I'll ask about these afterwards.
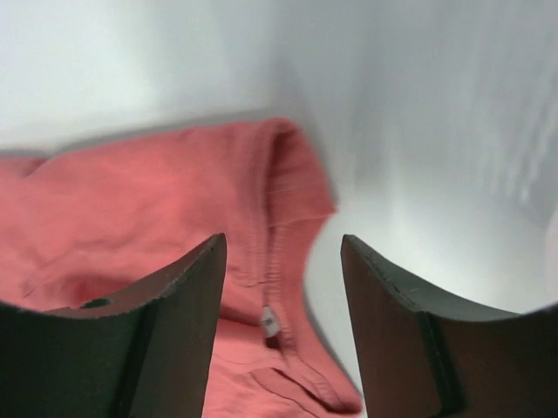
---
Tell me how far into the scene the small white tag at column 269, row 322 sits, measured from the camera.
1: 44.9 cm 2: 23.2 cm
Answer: 2
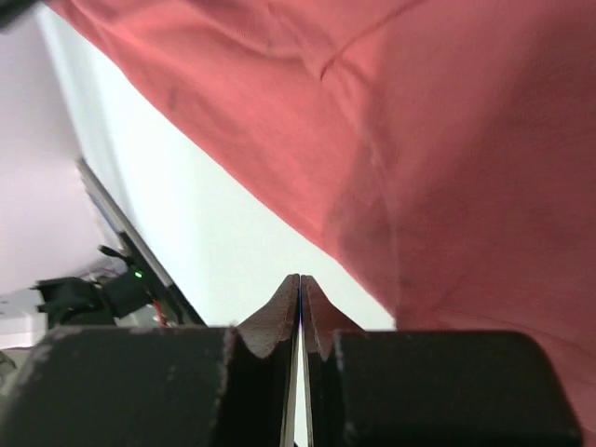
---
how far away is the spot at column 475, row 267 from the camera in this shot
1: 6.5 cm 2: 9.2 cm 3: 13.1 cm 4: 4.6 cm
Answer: 3
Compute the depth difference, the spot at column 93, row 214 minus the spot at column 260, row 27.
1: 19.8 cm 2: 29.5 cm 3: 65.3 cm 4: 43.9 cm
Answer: 3
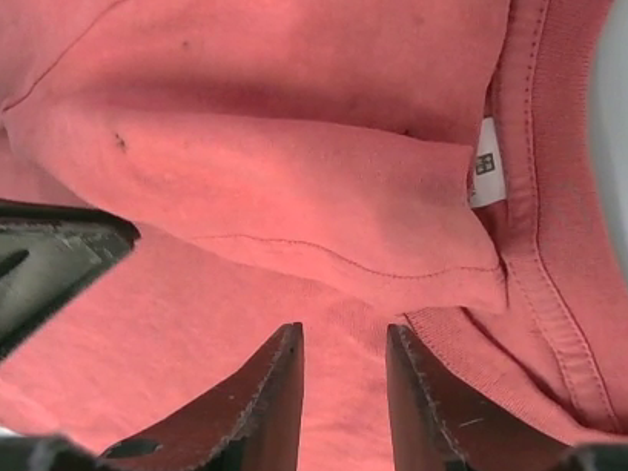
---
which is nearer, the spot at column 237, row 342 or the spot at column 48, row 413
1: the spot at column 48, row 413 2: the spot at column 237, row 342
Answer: 2
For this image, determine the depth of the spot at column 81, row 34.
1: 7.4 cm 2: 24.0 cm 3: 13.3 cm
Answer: 2
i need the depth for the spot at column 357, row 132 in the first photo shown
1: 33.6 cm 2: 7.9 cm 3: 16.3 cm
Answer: 3
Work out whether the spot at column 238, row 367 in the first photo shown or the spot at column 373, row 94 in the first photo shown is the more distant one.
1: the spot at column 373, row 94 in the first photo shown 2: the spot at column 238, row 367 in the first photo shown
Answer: 2
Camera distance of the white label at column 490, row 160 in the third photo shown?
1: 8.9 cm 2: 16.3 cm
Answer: 2
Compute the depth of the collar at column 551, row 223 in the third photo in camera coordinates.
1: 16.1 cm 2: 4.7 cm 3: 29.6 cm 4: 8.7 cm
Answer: 1
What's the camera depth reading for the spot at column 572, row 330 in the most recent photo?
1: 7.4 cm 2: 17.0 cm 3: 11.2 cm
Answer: 2
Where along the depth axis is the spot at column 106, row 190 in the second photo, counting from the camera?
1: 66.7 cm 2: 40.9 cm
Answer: 1
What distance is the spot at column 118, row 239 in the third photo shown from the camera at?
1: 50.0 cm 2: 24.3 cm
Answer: 2
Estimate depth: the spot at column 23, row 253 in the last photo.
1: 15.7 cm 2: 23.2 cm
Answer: 2
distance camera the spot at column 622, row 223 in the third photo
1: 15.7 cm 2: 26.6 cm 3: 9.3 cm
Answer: 1
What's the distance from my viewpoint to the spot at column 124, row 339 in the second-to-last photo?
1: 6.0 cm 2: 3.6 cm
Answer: 2
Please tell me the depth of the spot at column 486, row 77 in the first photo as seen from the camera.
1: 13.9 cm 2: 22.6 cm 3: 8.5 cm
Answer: 1
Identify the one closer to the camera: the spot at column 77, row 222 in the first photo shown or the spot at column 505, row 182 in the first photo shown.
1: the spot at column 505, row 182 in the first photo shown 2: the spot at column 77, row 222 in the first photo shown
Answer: 1
